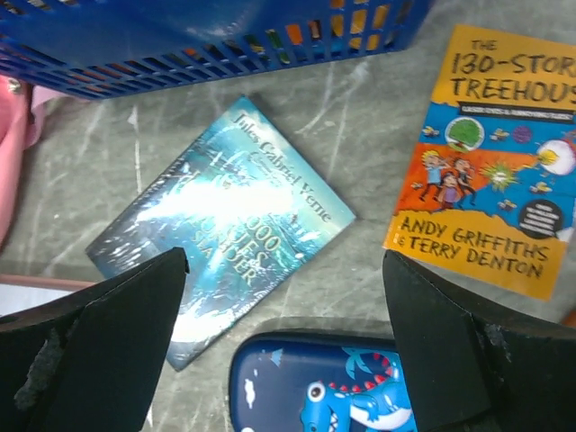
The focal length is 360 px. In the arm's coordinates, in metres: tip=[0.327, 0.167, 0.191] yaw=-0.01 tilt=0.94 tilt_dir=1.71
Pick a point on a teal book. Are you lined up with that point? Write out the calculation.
Teal book: at (225, 225)
Spot straight below the gripper: (328, 244)
Error right in the image ≈ -0.091 m
Error up in the image ≈ 0.017 m
Image right, in the arm's axes = (cos(yaw), sin(yaw)) = (cos(-0.01), sin(-0.01)) = (1.000, -0.010)
Image up, in the arm's axes = (-sin(yaw), cos(yaw)) = (0.010, 1.000)
Move = error right × image right + error up × image up = -0.091 × (1.000, -0.010) + 0.017 × (0.010, 1.000) = (-0.091, 0.018) m
Target = tip + move = (0.327, 0.167) + (-0.091, 0.018) = (0.236, 0.185) m
Distance to move = √((-0.091)² + 0.018²) = 0.093 m
Lined up (within 0.02 m)? 0.093 ≥ 0.02, so no
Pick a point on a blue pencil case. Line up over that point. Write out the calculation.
Blue pencil case: at (324, 387)
Spot straight below the gripper: (328, 244)
Error right in the image ≈ -0.001 m
Error up in the image ≈ -0.113 m
Image right, in the arm's axes = (cos(yaw), sin(yaw)) = (cos(-0.01), sin(-0.01)) = (1.000, -0.010)
Image up, in the arm's axes = (-sin(yaw), cos(yaw)) = (0.010, 1.000)
Move = error right × image right + error up × image up = -0.001 × (1.000, -0.010) + (-0.113) × (0.010, 1.000) = (-0.002, -0.113) m
Target = tip + move = (0.327, 0.167) + (-0.002, -0.113) = (0.325, 0.054) m
Distance to move = √((-0.002)² + (-0.113)²) = 0.113 m
Lined up before the move (within 0.02 m)? 0.113 ≥ 0.02, so no
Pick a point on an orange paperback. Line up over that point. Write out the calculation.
Orange paperback: at (496, 152)
Spot straight below the gripper: (328, 244)
Error right in the image ≈ 0.136 m
Error up in the image ≈ 0.076 m
Image right, in the arm's axes = (cos(yaw), sin(yaw)) = (cos(-0.01), sin(-0.01)) = (1.000, -0.010)
Image up, in the arm's axes = (-sin(yaw), cos(yaw)) = (0.010, 1.000)
Move = error right × image right + error up × image up = 0.136 × (1.000, -0.010) + 0.076 × (0.010, 1.000) = (0.137, 0.075) m
Target = tip + move = (0.327, 0.167) + (0.137, 0.075) = (0.464, 0.242) m
Distance to move = √(0.137² + 0.075²) = 0.156 m
Lined up before the move (within 0.02 m)? 0.156 ≥ 0.02, so no
